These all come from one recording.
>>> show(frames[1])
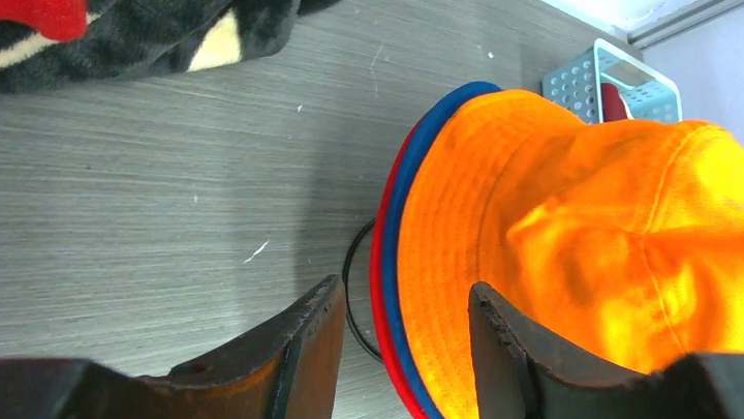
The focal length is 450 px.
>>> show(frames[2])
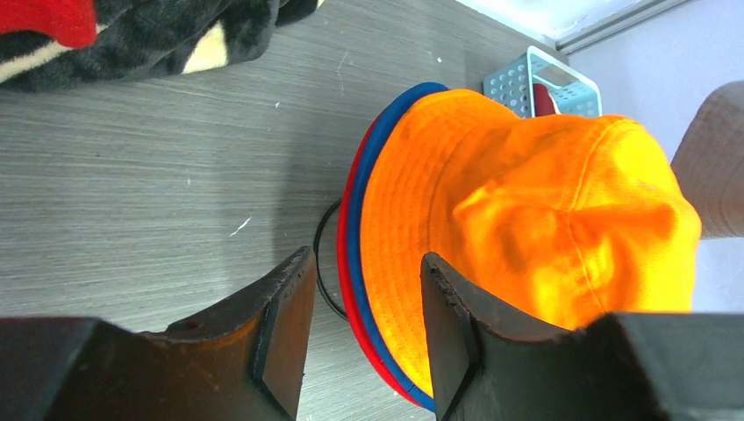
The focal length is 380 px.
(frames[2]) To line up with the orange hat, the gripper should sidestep right.
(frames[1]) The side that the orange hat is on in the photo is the right.
